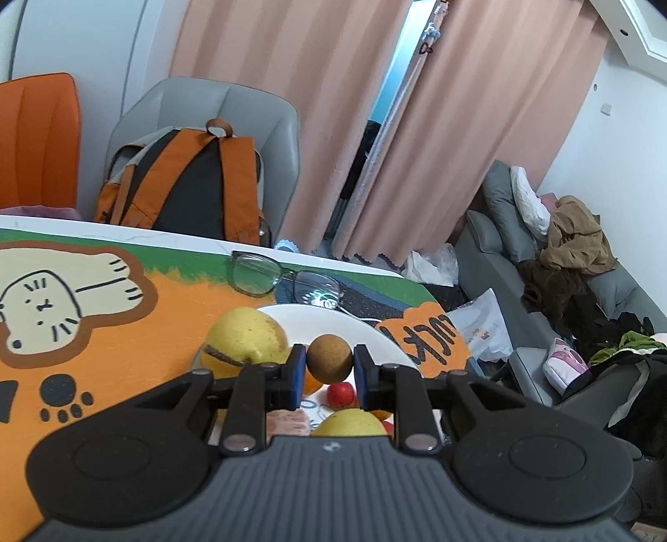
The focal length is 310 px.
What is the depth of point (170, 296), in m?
0.288
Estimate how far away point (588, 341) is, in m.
1.179
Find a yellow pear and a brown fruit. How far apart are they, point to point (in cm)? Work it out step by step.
Yellow pear: at (246, 335), depth ≈ 17.2 cm
Brown fruit: at (329, 354), depth ≈ 13.3 cm
Offset across the image ≈ 4.8 cm
Depth offset = 17.2 − 13.3 = 3.9 cm
Total distance = √(offset across the image² + depth offset²) = √(4.8² + 3.9²) = 6.2 cm
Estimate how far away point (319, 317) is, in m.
0.287
